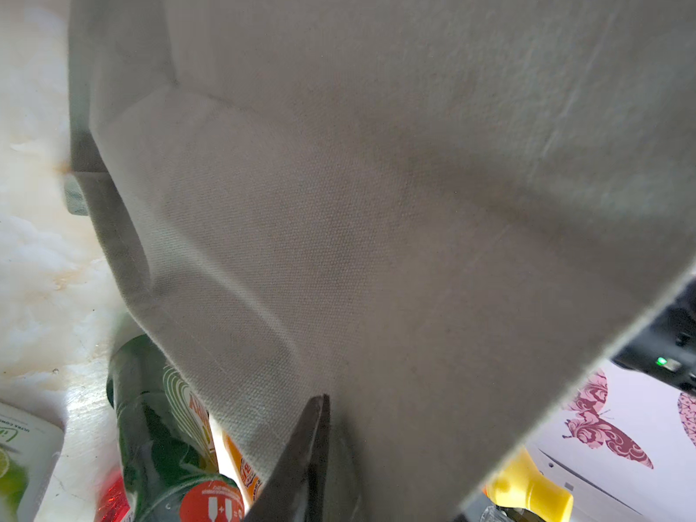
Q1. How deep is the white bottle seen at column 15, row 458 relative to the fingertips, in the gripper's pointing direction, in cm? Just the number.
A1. 4.1

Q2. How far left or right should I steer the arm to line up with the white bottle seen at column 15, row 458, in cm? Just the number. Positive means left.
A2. 19.9

